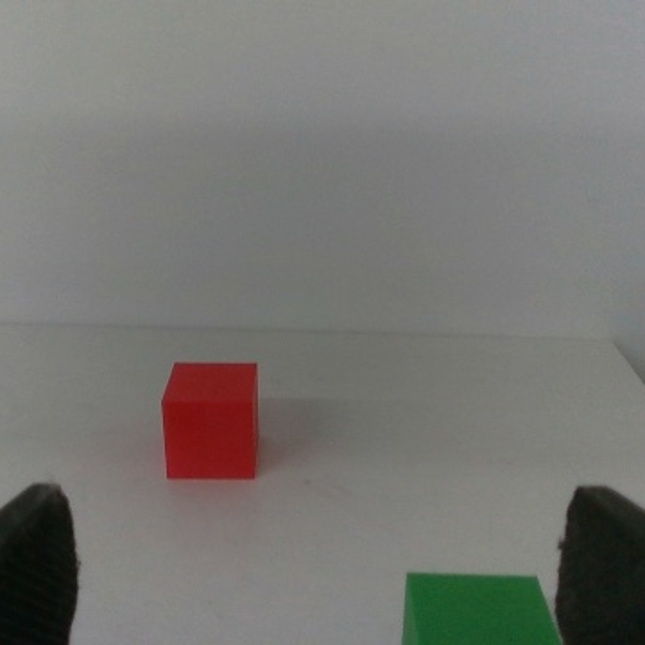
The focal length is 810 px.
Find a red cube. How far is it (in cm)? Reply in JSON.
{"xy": [210, 421], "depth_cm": 43.8}
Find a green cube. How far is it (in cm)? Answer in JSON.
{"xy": [475, 608], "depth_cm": 28.1}
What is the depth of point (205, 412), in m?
0.436
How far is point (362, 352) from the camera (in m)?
0.616
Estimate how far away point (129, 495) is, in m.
0.446
